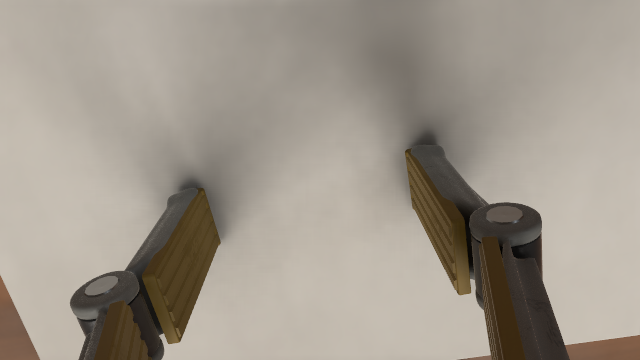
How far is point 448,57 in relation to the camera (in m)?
0.17

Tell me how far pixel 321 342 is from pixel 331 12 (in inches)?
5.32

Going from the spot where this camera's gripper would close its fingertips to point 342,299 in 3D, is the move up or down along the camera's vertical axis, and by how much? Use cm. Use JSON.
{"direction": "down", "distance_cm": 3.7}

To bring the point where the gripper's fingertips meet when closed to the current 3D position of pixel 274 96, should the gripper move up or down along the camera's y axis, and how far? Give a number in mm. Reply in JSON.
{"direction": "up", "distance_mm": 42}

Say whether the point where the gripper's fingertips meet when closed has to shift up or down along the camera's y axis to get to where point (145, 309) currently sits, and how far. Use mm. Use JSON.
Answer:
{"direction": "down", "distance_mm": 22}

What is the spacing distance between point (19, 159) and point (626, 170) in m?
0.23

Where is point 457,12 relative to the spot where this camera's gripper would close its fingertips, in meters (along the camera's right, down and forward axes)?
(0.049, -0.068, -0.009)

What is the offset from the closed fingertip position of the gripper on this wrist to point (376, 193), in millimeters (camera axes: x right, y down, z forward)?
(25, -8, 15)

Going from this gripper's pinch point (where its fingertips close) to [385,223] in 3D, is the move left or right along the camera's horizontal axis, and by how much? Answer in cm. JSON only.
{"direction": "right", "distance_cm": 2.9}

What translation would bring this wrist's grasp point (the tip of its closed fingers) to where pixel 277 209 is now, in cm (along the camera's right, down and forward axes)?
(-1.3, -0.2, 1.7)

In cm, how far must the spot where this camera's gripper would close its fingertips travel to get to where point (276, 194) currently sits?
2.1

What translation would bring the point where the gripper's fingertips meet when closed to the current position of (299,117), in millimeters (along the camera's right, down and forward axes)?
(-4, -35, 4)

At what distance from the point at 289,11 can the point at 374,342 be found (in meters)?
0.14

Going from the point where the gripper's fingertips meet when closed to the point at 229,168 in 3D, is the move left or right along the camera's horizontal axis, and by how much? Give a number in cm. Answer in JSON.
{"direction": "left", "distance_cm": 3.0}

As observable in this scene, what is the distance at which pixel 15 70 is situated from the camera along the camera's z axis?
0.17 m

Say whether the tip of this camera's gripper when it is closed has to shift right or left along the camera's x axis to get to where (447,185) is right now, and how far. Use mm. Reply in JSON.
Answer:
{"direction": "right", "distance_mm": 41}

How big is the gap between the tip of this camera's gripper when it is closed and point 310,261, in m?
0.03

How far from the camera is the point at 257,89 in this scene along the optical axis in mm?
172

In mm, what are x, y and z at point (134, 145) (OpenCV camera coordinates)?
(-67, -13, 179)

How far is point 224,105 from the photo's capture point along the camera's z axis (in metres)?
0.17
